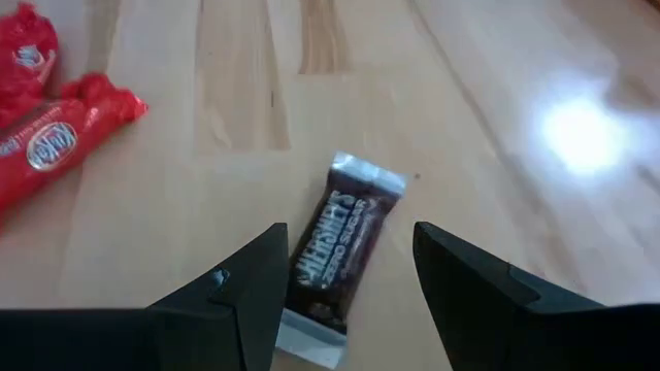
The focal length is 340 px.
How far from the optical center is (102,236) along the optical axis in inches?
4.87

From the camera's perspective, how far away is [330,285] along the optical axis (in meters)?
0.113

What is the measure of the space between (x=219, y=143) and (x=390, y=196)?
0.259 ft

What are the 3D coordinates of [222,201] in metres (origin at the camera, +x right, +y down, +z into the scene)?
(-0.043, 0.007, 0.135)

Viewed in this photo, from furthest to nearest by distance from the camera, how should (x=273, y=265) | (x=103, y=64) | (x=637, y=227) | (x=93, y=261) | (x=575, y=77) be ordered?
(x=575, y=77)
(x=103, y=64)
(x=637, y=227)
(x=93, y=261)
(x=273, y=265)

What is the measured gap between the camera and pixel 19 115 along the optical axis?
12.2 cm

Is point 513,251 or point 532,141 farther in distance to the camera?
point 532,141

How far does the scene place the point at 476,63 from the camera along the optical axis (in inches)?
7.81

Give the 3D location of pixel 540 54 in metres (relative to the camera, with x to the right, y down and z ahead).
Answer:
(0.133, -0.081, 0.210)

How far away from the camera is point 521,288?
0.064 meters

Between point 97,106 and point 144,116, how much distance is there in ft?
0.067

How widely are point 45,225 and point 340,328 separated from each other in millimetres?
115

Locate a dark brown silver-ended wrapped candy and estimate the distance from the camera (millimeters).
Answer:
(338, 247), 119 millimeters

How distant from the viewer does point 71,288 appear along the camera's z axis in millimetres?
113

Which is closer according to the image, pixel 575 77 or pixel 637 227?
pixel 637 227

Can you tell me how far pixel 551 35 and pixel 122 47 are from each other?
26.4cm

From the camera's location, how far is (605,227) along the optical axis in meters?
0.145

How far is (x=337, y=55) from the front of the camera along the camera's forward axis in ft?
0.628
